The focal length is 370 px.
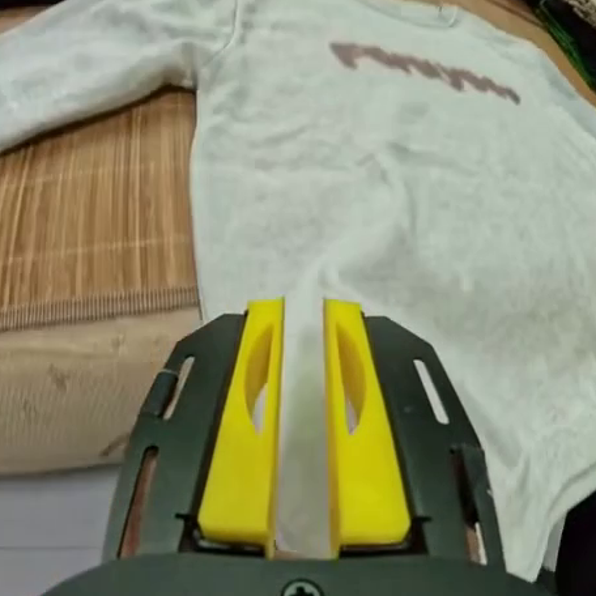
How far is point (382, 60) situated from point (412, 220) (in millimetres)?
314

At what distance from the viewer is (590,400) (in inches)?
14.67

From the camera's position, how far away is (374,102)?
44.6 cm

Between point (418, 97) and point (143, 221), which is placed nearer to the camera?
point (143, 221)

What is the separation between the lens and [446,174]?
0.42 meters

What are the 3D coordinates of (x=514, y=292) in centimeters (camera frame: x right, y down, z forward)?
(25.0, -0.9, 38.5)

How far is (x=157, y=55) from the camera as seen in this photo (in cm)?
35.5

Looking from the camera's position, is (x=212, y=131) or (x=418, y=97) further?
(x=418, y=97)

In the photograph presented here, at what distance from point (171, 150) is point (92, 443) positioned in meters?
0.30

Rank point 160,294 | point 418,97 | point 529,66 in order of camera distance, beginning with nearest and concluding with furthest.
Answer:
point 160,294
point 418,97
point 529,66

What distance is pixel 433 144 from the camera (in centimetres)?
43.8

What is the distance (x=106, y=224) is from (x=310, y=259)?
0.611 ft

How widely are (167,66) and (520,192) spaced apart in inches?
18.85

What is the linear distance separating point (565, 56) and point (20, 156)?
1.46 meters

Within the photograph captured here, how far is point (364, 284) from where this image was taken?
1.073 ft

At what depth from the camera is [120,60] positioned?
1.158 feet

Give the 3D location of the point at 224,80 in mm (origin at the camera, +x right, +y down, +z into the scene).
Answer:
(-85, -250, 380)

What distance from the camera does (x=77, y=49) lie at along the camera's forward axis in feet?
1.16

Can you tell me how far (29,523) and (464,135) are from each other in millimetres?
1264

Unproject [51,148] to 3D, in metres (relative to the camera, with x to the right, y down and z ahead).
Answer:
(-0.254, -0.157, 0.316)

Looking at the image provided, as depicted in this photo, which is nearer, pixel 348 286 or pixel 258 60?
pixel 348 286

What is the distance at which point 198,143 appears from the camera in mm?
338

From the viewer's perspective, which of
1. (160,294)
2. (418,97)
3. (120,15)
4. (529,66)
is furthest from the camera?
(529,66)
